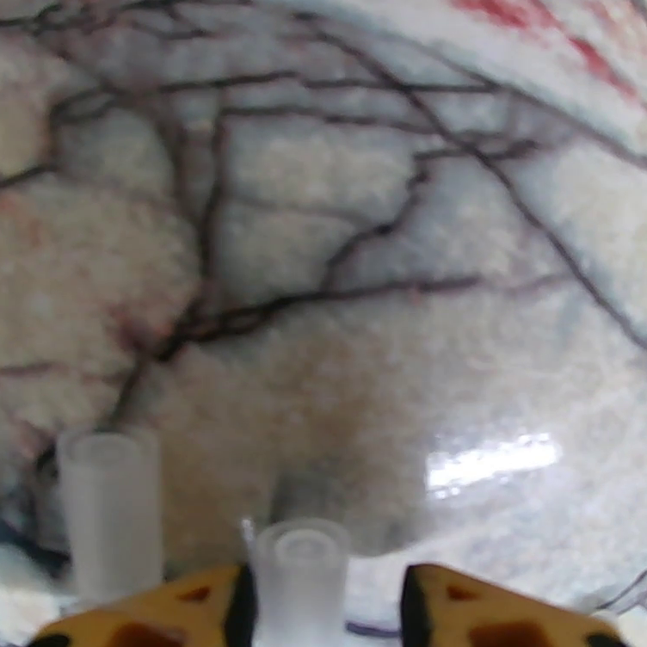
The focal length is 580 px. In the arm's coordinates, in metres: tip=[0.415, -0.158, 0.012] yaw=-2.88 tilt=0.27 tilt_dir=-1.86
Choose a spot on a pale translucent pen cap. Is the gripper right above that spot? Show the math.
Pale translucent pen cap: at (301, 612)
Going straight down, the gripper lands at: (298, 561)
Offset right in the image ≈ 0.001 m
Offset up in the image ≈ -0.014 m
Image right, in the arm's axes = (cos(yaw), sin(yaw)) = (cos(-2.88), sin(-2.88)) = (-0.966, -0.259)
Image up, in the arm's axes = (-sin(yaw), cos(yaw)) = (0.259, -0.966)
Move = offset right * image right + offset up * image up = 0.001 * (-0.966, -0.259) + (-0.014) * (0.259, -0.966) = (-0.005, 0.013) m
Target = tip + move = (0.415, -0.158) + (-0.005, 0.013) = (0.410, -0.145) m
Distance to move = sqrt((-0.005)^2 + 0.013^2) = 0.014 m
Lined up (within 0.02 m)? 0.014 < 0.02, so yes
